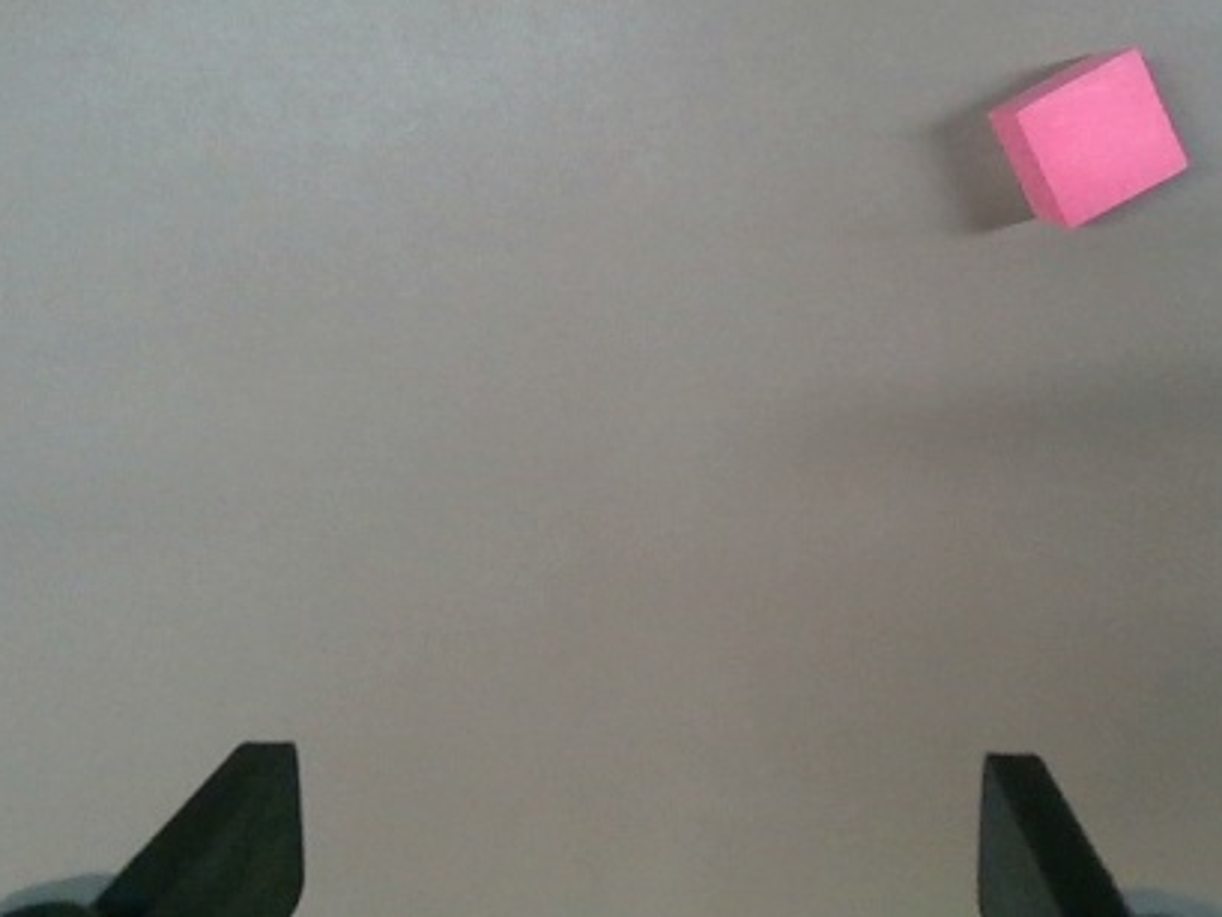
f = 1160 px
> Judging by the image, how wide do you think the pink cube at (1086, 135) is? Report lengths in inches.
My estimate is 2.7in.
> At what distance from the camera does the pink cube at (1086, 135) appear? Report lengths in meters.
0.512m from the camera.
